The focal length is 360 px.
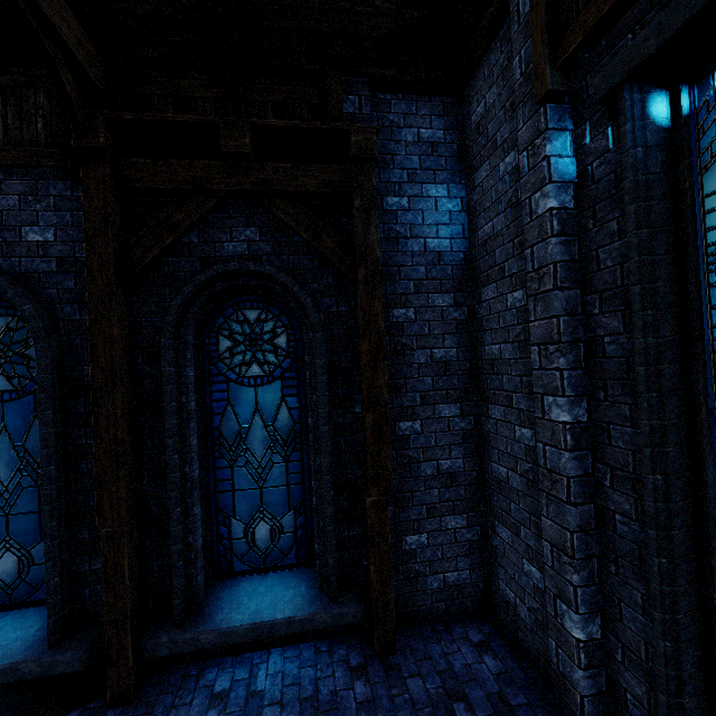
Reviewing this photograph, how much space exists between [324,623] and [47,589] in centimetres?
300

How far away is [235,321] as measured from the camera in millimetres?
4816

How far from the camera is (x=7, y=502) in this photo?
171 inches

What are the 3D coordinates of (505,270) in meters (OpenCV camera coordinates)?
(1.70, -1.01, 4.12)

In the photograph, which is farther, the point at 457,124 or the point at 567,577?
the point at 457,124

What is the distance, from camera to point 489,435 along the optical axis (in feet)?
15.3

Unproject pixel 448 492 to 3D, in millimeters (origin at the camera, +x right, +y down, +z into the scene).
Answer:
(1213, 1815, 4820)

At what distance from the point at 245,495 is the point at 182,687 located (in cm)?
203

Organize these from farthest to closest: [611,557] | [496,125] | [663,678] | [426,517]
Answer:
[426,517]
[496,125]
[611,557]
[663,678]

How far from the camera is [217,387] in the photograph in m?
4.76

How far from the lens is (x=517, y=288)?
3.91m

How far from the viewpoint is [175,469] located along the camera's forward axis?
159 inches

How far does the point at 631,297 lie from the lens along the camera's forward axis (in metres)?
2.68

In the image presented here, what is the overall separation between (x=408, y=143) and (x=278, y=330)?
10.1ft

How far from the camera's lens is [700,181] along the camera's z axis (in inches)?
98.5

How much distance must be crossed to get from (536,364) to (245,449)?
370 cm

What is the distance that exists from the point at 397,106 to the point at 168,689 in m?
7.55

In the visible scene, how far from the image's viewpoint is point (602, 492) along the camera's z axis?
3.18m

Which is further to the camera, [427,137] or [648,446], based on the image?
[427,137]

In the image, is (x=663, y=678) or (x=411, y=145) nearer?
(x=663, y=678)

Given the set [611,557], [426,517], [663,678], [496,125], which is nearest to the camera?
[663,678]

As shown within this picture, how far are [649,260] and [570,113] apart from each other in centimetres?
168

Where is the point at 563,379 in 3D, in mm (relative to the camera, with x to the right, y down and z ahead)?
(1854, 197, 3232)
